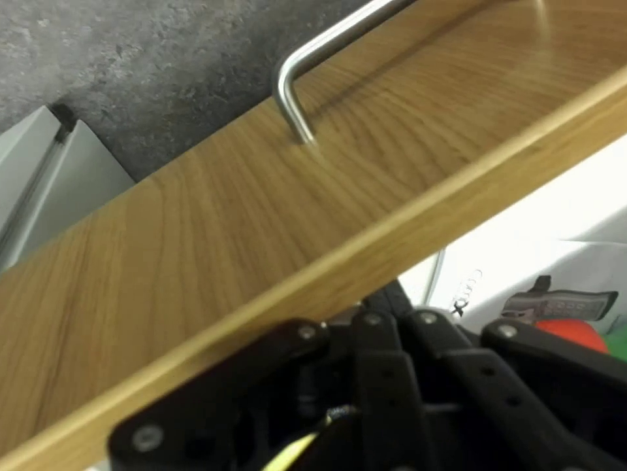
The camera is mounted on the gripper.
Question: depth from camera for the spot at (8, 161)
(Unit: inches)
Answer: 21.5

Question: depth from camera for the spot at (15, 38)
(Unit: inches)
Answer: 31.1

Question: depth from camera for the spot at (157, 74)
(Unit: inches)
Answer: 34.5

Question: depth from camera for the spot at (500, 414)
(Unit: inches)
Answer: 3.5

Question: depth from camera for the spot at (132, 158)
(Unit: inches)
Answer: 36.5

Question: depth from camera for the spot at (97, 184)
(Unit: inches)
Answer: 29.3

